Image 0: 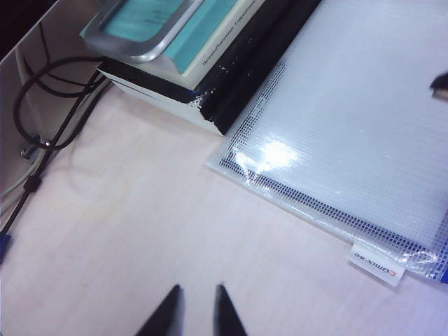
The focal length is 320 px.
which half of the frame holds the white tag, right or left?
right
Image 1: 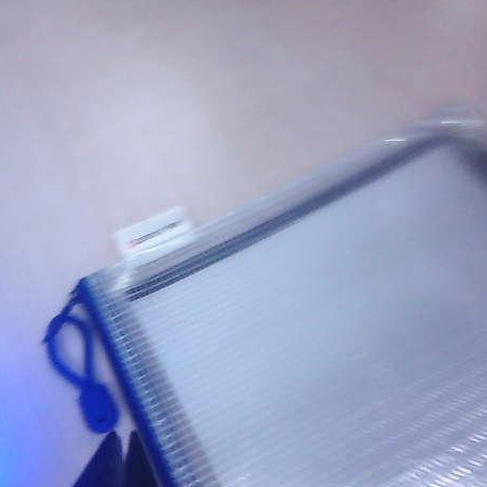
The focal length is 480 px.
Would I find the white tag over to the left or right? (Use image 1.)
left
